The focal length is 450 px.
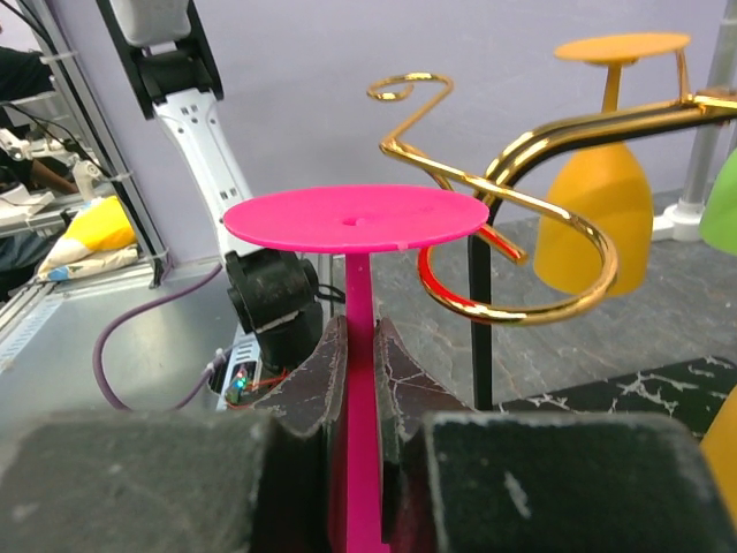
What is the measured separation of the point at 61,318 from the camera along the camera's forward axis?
2.330 ft

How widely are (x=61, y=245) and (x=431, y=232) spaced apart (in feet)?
3.048

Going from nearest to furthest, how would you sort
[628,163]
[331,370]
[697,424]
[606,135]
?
[331,370] < [606,135] < [628,163] < [697,424]

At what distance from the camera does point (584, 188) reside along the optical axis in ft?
1.006

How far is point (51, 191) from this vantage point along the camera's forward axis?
1181mm

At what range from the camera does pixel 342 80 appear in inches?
26.32

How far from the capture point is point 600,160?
0.300 meters

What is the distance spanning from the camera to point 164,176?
2.357 feet

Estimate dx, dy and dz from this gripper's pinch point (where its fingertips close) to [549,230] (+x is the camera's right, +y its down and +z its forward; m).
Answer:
(0.139, -0.052, 0.190)

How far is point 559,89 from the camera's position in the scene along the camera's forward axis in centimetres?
69.7

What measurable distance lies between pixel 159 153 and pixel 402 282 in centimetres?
43.0

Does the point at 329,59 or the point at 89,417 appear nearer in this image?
the point at 89,417

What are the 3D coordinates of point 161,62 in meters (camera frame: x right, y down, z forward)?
(-0.209, -0.218, 0.451)

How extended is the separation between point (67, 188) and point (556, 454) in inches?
57.99

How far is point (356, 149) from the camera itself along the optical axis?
72.5 cm

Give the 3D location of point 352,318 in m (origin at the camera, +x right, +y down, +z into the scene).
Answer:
(-0.004, 0.011, 0.124)

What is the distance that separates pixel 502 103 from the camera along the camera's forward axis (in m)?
0.702

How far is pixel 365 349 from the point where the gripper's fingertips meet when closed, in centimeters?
3.8

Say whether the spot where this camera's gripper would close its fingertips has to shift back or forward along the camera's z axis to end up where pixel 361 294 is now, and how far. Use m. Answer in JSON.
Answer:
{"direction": "back", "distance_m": 0.029}

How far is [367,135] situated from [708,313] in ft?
1.674

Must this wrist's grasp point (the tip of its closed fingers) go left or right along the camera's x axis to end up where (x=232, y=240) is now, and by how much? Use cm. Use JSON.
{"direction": "left", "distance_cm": 13.0}

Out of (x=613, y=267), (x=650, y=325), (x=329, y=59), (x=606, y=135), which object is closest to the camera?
(x=613, y=267)

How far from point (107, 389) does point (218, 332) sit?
22.2cm

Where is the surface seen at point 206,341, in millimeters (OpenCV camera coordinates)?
(-215, 85, 597)

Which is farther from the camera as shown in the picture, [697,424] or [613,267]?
[697,424]

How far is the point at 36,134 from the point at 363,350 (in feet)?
4.112

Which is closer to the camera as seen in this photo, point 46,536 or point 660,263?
point 46,536
